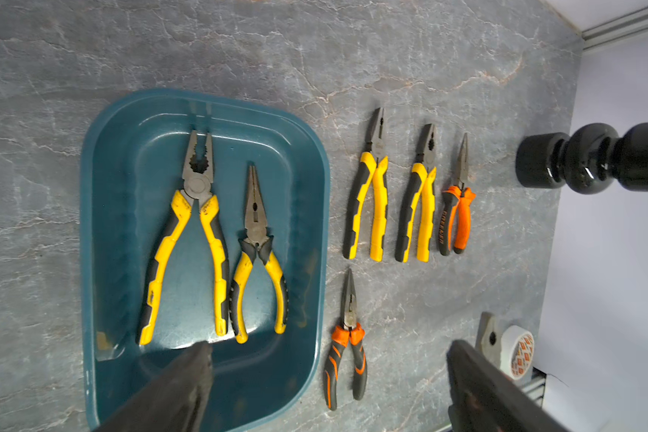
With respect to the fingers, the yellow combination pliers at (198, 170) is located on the left.
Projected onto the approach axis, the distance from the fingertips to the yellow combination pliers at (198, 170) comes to 15.6 cm.
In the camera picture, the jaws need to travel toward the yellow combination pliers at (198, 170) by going up.
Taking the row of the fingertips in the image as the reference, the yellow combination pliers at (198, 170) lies above it.
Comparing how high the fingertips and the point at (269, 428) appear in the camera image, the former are higher.
